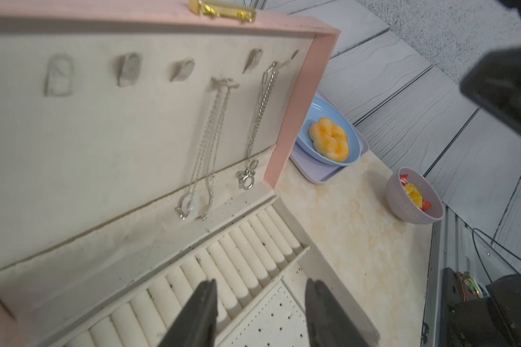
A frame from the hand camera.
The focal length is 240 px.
- If the end effector travels 0.8 meters straight along where it's pointed, does it stop short of the bread roll near <328, 140>?
- No
- hmm, the bread roll near <328, 140>... left of my hand or right? Reply in plain English.
- With the gripper as reference, the bread roll near <328, 140> sits to the right.
